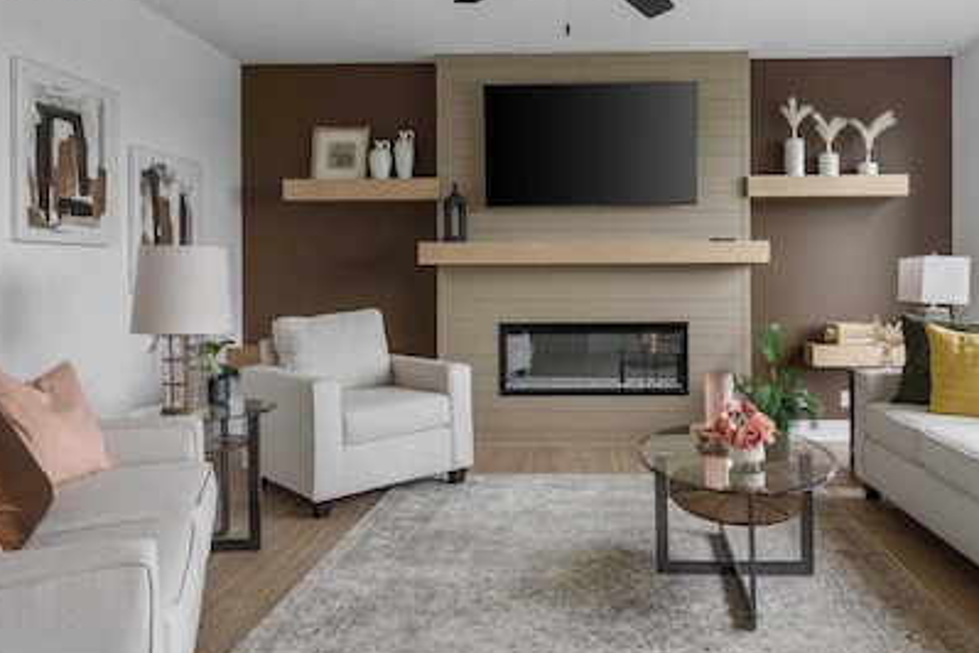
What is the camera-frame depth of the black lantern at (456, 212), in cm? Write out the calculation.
Opposite edges: (454, 183), (454, 242)
Real span across the view: about 37.7 cm
Span in pixels = 242 - 183 = 59 px
Focal length: about 740 px
Depth = focal length * real span / span in pixels = 740 * 37.7 / 59 = 472.8 cm
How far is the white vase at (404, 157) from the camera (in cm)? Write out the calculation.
Opposite edges: (404, 128), (404, 179)
Real span across the view: about 33.6 cm
Span in pixels = 179 - 128 = 51 px
Depth = focal length * real span / span in pixels = 740 * 33.6 / 51 = 487.5 cm
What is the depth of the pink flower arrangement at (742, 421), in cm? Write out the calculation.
Opposite edges: (698, 429), (776, 429)
Real span across the view: about 26.7 cm
Span in pixels = 776 - 698 = 78 px
Depth = focal length * real span / span in pixels = 740 * 26.7 / 78 = 253.3 cm
